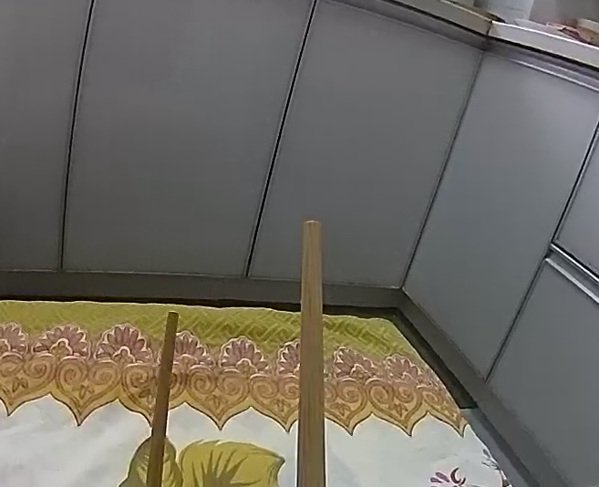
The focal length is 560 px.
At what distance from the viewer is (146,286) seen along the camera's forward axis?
1138 millimetres

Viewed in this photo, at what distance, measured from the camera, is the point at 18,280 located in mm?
1039

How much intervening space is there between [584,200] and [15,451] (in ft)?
2.949

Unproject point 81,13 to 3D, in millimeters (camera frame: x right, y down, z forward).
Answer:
(-373, -422, 881)

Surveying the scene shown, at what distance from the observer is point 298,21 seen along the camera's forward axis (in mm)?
1017

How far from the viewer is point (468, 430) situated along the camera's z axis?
0.526 meters

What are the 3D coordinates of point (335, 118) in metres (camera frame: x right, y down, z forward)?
(0.070, -0.257, 1.128)

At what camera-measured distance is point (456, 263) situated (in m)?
1.196

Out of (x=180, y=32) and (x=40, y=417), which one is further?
(x=180, y=32)

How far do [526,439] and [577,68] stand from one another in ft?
2.276

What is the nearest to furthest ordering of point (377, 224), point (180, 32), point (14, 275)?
1. point (180, 32)
2. point (14, 275)
3. point (377, 224)

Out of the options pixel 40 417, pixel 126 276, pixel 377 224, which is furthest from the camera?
pixel 377 224

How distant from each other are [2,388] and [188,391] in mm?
166

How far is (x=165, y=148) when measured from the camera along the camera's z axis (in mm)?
1042

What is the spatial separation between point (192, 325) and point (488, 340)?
0.709 meters

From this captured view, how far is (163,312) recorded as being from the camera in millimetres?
573

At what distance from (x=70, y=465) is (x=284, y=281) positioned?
0.908 meters

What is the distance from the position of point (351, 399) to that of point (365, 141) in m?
0.743

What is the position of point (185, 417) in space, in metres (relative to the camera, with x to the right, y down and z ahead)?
(-0.097, 0.143, 0.450)

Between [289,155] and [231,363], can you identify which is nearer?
[231,363]

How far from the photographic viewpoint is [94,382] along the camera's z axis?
0.452 m

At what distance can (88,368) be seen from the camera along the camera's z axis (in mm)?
465

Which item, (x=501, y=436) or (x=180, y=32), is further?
(x=501, y=436)
